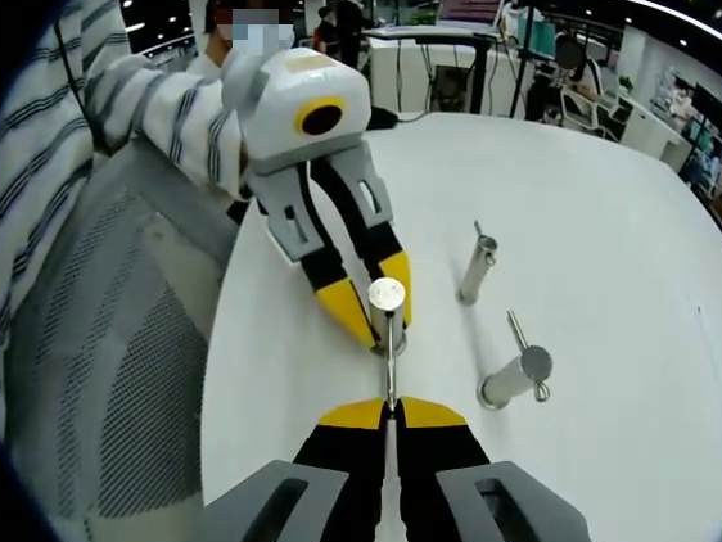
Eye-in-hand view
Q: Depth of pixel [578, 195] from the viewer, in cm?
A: 27.9 centimetres.
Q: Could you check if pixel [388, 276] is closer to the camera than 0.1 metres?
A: no
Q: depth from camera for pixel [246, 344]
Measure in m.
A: 0.197 metres, roughly.
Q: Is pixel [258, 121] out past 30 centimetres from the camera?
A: no
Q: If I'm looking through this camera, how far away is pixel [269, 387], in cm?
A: 17.5 centimetres, roughly.
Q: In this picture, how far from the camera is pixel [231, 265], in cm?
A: 24.9 centimetres, roughly.
